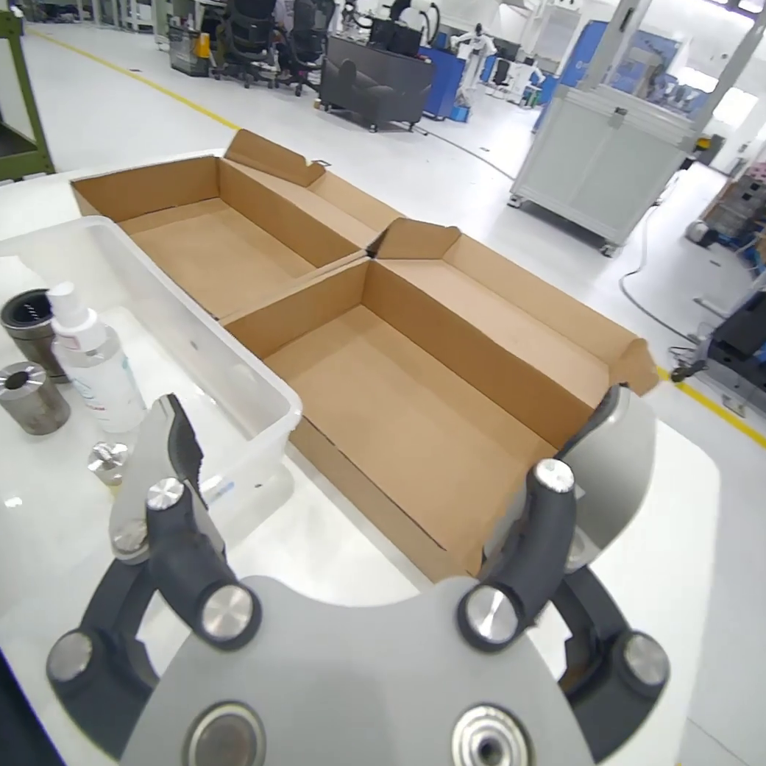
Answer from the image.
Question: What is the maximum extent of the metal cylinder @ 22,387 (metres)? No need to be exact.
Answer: 0.06 m

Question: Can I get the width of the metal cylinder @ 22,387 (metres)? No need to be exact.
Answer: 0.04 m

